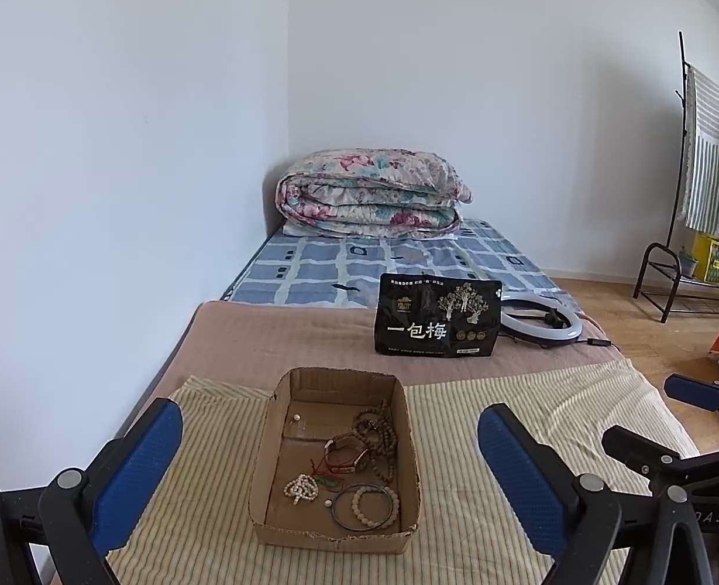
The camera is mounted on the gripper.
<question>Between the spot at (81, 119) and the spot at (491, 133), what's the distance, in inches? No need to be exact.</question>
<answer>Around 70 in.</answer>
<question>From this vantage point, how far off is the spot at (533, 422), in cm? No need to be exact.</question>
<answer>It's about 50 cm away.</answer>
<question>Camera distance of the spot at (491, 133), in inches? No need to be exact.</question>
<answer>I'd estimate 65 in.</answer>
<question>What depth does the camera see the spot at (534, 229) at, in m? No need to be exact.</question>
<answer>1.86 m or so.</answer>
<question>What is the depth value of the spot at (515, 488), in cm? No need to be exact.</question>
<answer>It's about 9 cm away.</answer>
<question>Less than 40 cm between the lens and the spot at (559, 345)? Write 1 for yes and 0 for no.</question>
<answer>0</answer>
